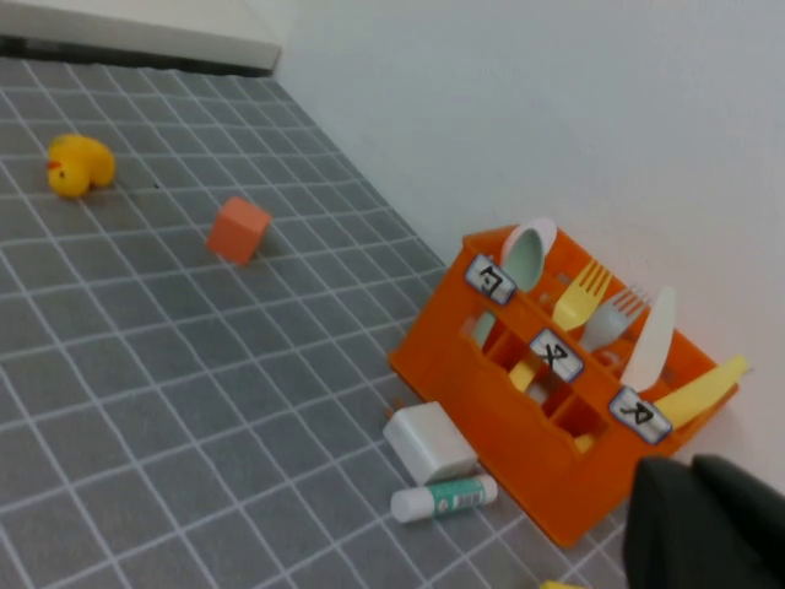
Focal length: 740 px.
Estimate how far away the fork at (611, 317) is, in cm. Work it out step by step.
True size ≈ 2.5 cm
Edge pixels: (600, 305), (624, 330)
Apparent size = √((624 − 600)² + (330 − 305)²) = 35 px
Depth = focal length × true size ÷ apparent size = 740 × 2.5 ÷ 35 = 52.9 cm
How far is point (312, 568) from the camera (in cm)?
43.4
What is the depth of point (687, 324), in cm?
64.9
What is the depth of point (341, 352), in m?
0.591
